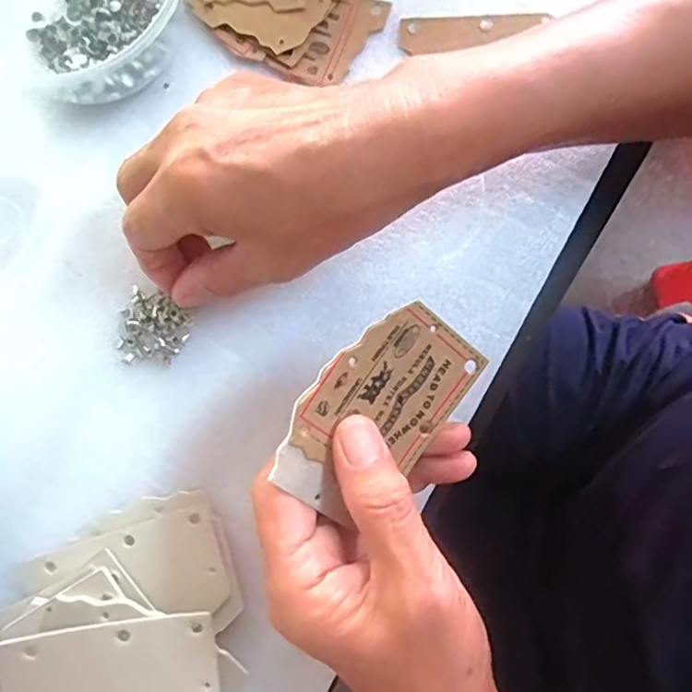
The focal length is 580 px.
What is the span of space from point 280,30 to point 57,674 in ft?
1.014

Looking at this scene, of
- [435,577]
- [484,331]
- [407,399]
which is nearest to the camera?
[435,577]

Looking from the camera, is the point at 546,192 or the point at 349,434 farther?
the point at 546,192

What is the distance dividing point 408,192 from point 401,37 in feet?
0.442

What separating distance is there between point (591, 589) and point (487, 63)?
29.2 centimetres

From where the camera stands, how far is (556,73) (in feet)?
0.660

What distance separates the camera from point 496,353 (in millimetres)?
272

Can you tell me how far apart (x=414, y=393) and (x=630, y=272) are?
3.135 feet

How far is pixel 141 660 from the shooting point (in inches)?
9.28

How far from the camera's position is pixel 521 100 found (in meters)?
0.200

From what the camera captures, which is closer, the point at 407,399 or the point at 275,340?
the point at 407,399

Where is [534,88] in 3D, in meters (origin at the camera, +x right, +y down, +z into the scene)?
(0.065, -0.089, 0.200)

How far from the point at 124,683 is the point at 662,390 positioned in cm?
37.2

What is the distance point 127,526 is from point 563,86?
9.84 inches

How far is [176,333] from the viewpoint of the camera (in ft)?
0.909

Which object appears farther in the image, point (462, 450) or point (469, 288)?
point (469, 288)

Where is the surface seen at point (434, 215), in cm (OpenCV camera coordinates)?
(4.3, -6.3, 28.2)

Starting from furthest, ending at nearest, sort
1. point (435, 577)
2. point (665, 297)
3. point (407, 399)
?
point (665, 297) > point (407, 399) > point (435, 577)

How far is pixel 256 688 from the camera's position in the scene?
0.824 feet

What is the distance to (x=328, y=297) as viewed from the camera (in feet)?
0.913

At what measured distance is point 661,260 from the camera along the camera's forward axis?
3.403 ft

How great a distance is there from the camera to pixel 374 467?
0.669 ft

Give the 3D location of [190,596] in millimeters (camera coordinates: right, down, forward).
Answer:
(-68, 110, 256)
